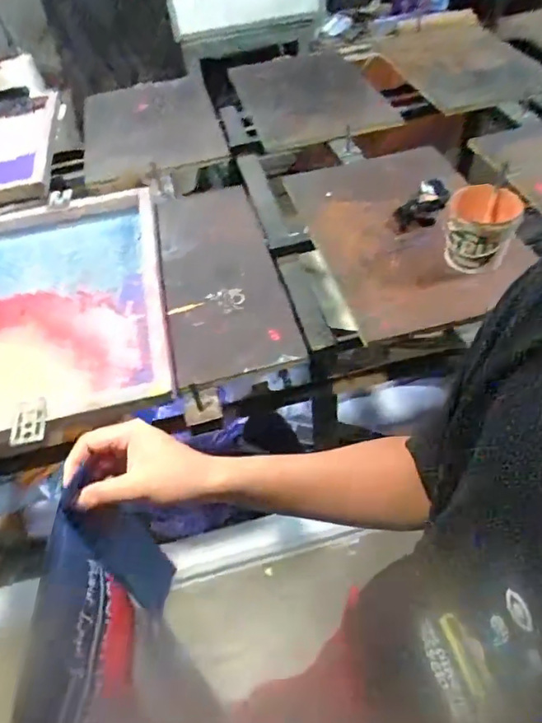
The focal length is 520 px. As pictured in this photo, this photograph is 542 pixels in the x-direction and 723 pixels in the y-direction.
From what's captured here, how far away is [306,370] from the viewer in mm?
1091

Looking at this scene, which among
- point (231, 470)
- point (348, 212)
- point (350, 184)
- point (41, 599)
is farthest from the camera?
point (350, 184)

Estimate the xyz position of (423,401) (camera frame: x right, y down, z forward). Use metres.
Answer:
(0.497, 0.130, 1.688)

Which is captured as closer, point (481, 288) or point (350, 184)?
point (481, 288)

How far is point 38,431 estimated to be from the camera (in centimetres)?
82.0

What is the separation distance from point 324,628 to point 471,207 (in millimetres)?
1208

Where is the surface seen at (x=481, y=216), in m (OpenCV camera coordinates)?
(0.429, -0.296, 1.056)

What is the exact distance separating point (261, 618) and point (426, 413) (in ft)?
2.652

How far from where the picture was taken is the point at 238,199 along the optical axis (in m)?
1.392

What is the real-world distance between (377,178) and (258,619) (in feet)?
4.201

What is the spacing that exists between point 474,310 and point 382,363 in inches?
8.81

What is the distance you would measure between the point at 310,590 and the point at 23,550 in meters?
0.876

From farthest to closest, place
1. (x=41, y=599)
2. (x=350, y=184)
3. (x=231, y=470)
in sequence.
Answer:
(x=350, y=184) > (x=41, y=599) > (x=231, y=470)

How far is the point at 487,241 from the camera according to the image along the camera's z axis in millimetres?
994

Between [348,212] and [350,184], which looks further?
[350,184]

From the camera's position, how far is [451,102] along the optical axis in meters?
1.554

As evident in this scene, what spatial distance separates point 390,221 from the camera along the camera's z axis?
1153mm

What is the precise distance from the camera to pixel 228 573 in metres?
1.523

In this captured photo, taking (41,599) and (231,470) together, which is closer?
(231,470)

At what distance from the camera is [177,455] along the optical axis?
464 mm

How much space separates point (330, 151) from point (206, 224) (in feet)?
1.673

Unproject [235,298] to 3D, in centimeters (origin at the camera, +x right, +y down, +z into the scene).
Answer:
(-7.2, -13.0, 106.8)

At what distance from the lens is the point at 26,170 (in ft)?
5.384
